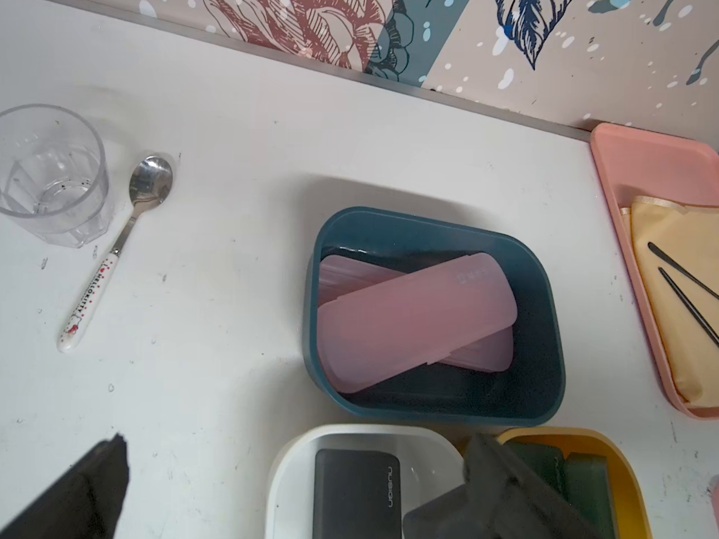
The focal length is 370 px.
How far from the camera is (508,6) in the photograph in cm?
46.5

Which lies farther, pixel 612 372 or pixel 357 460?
pixel 612 372

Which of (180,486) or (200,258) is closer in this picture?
(180,486)

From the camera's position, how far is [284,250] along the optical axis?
14.66 inches

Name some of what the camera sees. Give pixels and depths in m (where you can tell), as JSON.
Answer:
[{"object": "tumbler", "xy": [37, 174]}, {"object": "spoon", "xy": [98, 286], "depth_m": 0.285}, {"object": "pink cases", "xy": [414, 321], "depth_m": 0.368}]

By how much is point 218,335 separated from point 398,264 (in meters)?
0.20

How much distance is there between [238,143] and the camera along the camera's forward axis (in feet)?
1.25

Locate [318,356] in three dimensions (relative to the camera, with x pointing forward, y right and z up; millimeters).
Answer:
(292, -34, -62)

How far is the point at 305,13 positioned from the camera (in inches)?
16.98

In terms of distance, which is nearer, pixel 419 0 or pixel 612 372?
pixel 419 0

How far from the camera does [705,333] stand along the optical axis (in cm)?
58.0

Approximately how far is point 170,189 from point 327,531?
0.30m

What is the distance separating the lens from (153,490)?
10.96 inches

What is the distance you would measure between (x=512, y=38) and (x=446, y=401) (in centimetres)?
43.0

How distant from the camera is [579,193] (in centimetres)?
57.6

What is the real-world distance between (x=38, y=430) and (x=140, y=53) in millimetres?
351

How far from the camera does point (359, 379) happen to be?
1.086 feet

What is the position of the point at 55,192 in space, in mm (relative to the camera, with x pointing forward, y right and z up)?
(290, -270, 63)
